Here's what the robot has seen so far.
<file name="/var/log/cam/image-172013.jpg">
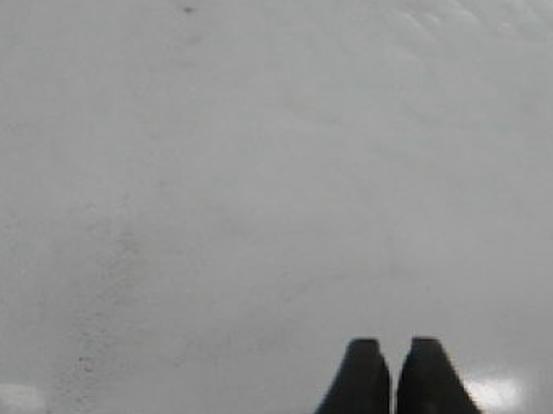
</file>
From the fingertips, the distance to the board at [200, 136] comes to 11.0 centimeters.
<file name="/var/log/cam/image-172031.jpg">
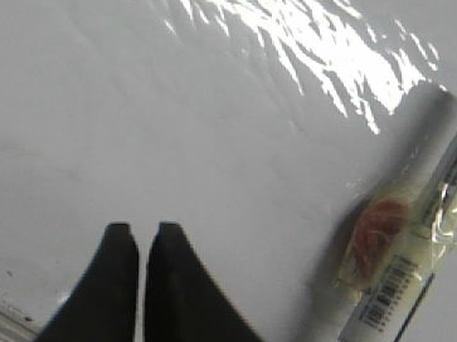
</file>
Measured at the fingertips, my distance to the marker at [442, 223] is 12.1 centimeters.
